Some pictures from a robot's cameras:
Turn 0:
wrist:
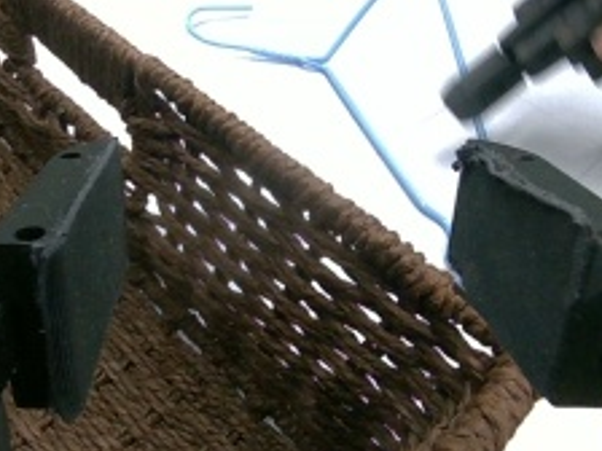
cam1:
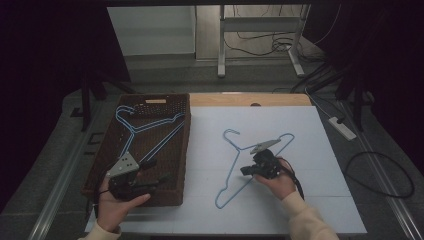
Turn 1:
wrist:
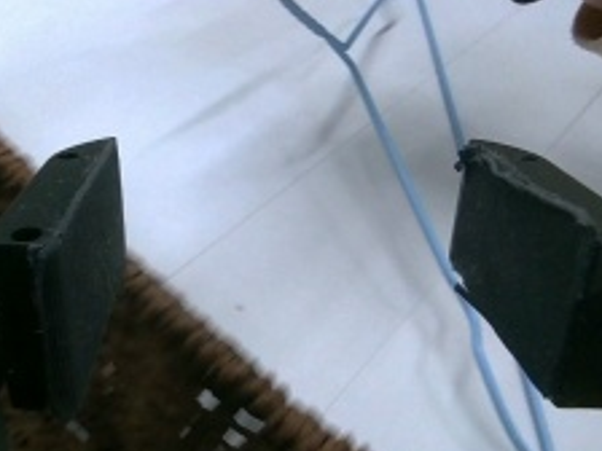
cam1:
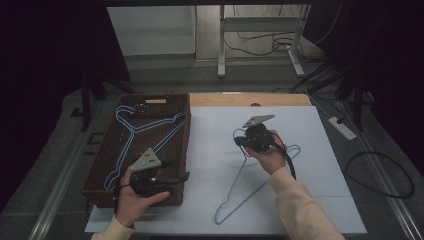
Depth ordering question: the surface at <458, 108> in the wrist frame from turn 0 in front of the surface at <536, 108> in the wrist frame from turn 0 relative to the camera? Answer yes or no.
yes
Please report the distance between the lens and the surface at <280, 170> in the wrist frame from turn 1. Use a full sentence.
Seen from the camera, the surface at <280, 170> in the wrist frame from turn 1 lies at a depth of 327 millimeters.
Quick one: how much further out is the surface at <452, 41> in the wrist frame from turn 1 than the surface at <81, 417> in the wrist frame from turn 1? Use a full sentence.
From the camera, the surface at <452, 41> in the wrist frame from turn 1 is more distant than the surface at <81, 417> in the wrist frame from turn 1 by 240 millimeters.
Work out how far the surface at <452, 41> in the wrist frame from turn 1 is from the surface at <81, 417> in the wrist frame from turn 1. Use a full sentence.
The actual distance between the surface at <452, 41> in the wrist frame from turn 1 and the surface at <81, 417> in the wrist frame from turn 1 is close to 372 millimeters.
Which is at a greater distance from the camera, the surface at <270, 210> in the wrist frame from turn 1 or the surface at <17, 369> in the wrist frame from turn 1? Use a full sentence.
Between the surface at <17, 369> in the wrist frame from turn 1 and the surface at <270, 210> in the wrist frame from turn 1, the one that lies farther from the camera is the surface at <270, 210> in the wrist frame from turn 1.
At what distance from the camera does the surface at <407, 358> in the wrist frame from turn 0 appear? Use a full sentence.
The range from the camera to the surface at <407, 358> in the wrist frame from turn 0 is 159 millimeters.
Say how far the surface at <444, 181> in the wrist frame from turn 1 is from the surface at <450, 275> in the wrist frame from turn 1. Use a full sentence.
The segment joining the surface at <444, 181> in the wrist frame from turn 1 and the surface at <450, 275> in the wrist frame from turn 1 has a length of 69 millimeters.
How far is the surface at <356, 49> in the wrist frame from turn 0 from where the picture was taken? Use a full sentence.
The range from the camera to the surface at <356, 49> in the wrist frame from turn 0 is 422 millimeters.
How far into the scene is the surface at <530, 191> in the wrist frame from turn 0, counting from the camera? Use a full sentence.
The distance between the camera and the surface at <530, 191> in the wrist frame from turn 0 comes out to 94 millimeters.
